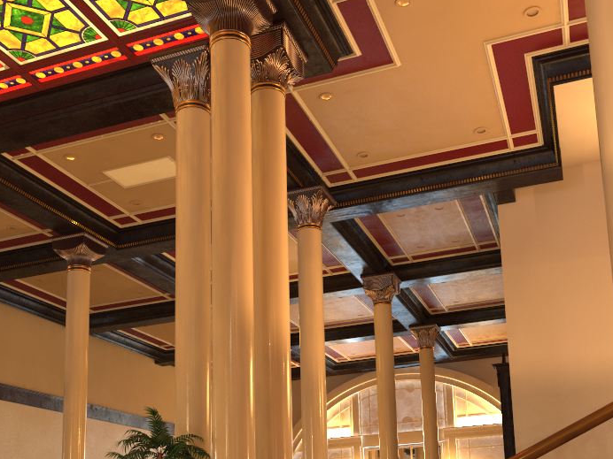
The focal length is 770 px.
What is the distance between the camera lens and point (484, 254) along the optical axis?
14.8m

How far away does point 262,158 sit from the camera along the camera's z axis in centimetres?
773

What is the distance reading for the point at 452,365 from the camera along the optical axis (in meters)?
22.7

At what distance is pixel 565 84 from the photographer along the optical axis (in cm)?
996

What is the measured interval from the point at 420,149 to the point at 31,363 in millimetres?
10027

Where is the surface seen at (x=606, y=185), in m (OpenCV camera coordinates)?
(2.28, -0.33, 6.02)

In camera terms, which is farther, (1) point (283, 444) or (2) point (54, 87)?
(2) point (54, 87)

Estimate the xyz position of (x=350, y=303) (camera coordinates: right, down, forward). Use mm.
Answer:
(1020, 1684, 17672)

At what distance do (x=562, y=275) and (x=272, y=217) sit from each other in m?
5.72

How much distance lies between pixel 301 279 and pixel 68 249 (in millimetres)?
4011

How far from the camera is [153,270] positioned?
1432 centimetres

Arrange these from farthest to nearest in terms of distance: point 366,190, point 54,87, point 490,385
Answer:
1. point 490,385
2. point 366,190
3. point 54,87

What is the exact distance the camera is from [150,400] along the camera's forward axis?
20610mm

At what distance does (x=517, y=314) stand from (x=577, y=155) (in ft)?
8.01

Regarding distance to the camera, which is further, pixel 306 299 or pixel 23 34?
pixel 306 299

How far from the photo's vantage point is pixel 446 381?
2235 centimetres

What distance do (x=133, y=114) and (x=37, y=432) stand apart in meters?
9.53

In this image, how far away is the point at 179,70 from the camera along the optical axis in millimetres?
8365

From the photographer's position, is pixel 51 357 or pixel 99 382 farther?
pixel 99 382

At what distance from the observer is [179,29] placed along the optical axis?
338 inches

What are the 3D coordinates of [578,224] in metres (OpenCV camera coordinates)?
(4.02, -0.07, 11.60)

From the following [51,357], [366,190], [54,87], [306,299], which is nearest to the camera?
[54,87]

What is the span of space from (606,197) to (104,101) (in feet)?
18.9
